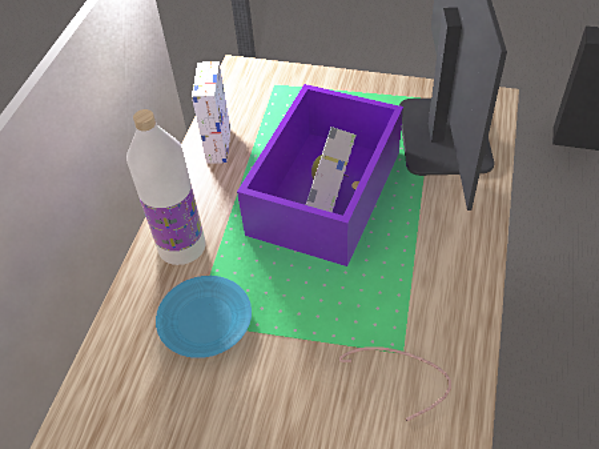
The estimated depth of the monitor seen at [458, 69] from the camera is 1.22 meters.
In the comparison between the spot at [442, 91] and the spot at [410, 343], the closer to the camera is the spot at [410, 343].
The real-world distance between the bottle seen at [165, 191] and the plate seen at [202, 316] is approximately 0.22 meters.
